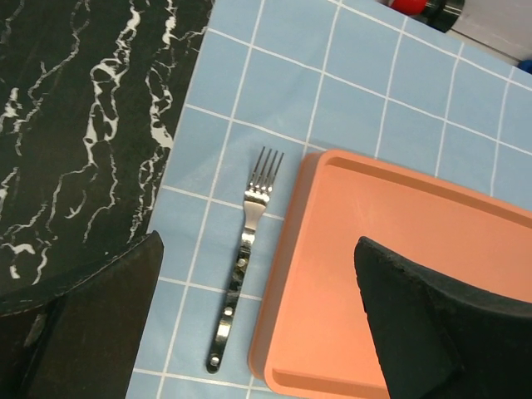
Determine the left-right offset of the tray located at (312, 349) from the fingertips.
Answer:
0.052 meters right.
Determine how far the end effector tips are from the fork.
Answer:
0.174 meters.
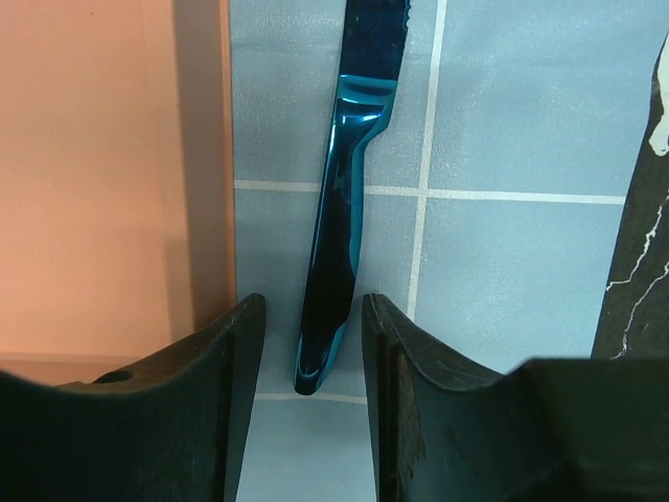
Determine the left-right offset of the marble located at (632, 328) from the fingertips.
Answer:
0.126 meters right.
Determine how far the end effector tips are from the knife.
Answer:
0.094 meters.
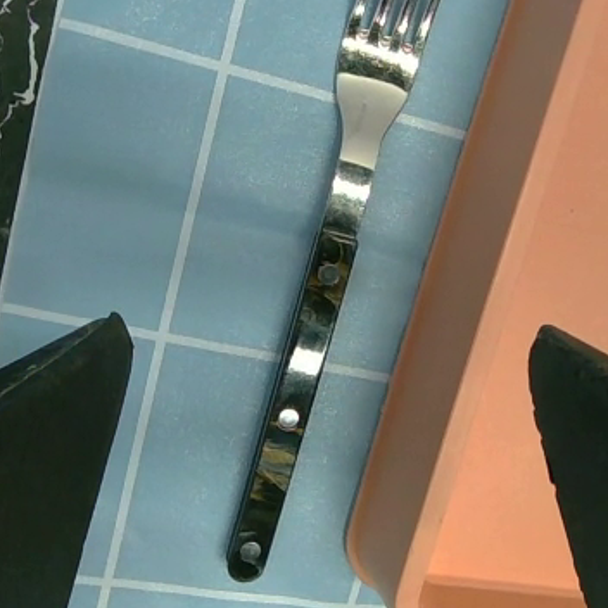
Determine the left-right offset of the fork from the fingertips.
Answer:
0.014 meters right.
